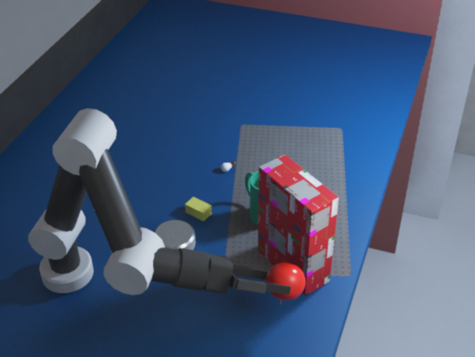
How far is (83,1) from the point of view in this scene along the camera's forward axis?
433.4 centimetres

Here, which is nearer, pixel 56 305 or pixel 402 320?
pixel 56 305

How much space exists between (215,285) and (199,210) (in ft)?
1.127

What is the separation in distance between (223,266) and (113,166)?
9.73 inches

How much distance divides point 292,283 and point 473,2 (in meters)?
1.422

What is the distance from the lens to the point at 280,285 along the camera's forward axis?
48.83 inches

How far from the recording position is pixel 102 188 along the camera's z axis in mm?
1171

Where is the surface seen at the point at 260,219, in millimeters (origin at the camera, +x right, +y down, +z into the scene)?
(44, 79, 1423)

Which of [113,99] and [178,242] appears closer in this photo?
[178,242]

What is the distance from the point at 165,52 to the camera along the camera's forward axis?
2088 millimetres

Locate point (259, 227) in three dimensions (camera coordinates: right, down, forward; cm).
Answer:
(4.3, 9.8, 144.1)

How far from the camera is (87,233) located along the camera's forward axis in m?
1.529

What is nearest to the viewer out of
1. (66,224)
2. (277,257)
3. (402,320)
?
(66,224)

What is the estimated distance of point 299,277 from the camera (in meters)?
1.264

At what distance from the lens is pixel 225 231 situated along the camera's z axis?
1529mm

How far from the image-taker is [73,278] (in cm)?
138.7

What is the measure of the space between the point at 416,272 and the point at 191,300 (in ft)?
4.860

